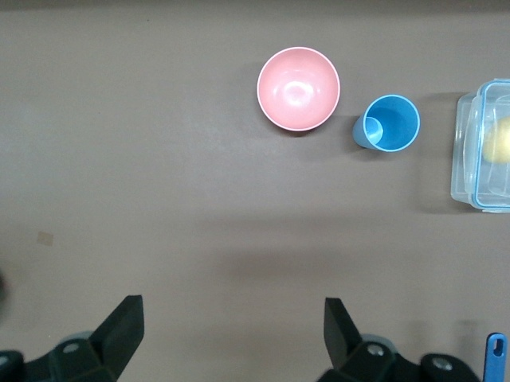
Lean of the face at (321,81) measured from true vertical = 45 degrees
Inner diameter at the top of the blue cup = 8 centimeters
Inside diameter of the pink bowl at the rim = 12 centimeters
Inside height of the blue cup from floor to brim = 10 centimeters
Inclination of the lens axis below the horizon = 86 degrees
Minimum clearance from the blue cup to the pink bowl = 4 centimeters
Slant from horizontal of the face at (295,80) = 16 degrees
